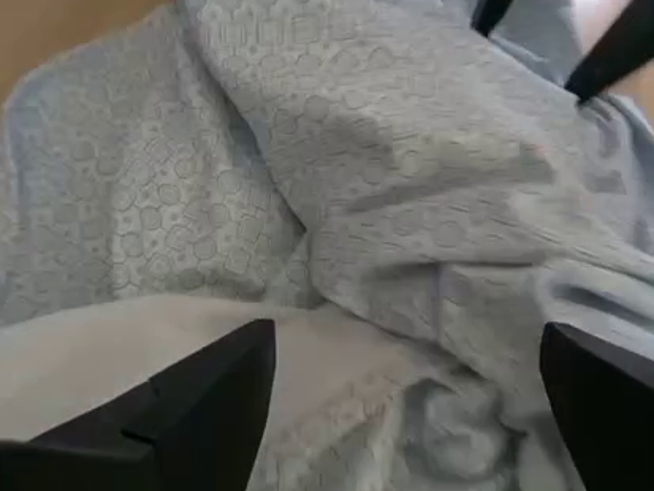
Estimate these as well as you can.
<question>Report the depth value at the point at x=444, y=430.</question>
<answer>130mm</answer>
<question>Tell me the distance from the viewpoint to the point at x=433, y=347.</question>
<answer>137mm</answer>
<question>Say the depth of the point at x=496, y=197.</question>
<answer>135mm</answer>
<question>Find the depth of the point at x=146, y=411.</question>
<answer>68mm</answer>
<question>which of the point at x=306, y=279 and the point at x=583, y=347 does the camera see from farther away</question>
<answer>The point at x=306, y=279</answer>
